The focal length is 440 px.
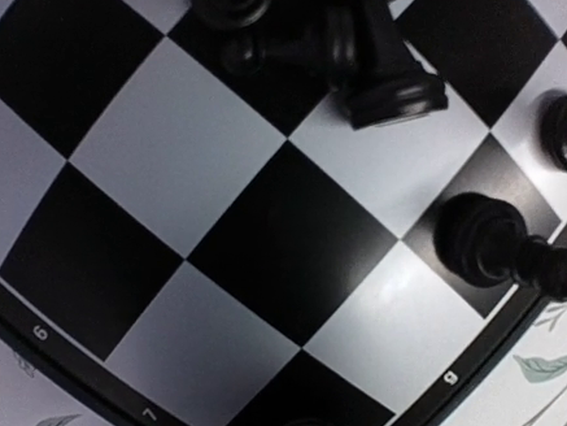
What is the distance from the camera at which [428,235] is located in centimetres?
9.1

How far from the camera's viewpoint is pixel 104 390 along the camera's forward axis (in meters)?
0.09

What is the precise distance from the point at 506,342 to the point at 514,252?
0.04 meters

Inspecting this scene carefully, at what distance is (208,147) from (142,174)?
0.01 meters

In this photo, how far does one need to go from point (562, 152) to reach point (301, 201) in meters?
0.06

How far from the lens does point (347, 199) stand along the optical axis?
3.48 inches

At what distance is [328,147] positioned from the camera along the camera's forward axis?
8.6 cm

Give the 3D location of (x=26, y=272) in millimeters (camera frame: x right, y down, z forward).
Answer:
(-56, 13, 85)

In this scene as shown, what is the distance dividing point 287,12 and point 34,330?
8.7 cm

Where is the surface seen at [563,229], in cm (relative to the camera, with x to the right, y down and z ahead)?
(7.0, 0.4, 9.5)

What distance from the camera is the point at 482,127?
0.09 metres

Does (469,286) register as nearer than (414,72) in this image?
No

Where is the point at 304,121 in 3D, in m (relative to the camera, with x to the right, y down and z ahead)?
(0.004, -0.018, 0.085)

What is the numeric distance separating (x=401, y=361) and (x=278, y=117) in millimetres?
61

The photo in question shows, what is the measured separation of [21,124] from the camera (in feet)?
0.26

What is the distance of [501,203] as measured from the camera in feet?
0.28

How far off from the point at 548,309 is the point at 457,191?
0.06 meters

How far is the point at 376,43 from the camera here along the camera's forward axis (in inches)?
2.81

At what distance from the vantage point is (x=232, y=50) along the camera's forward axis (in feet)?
0.25
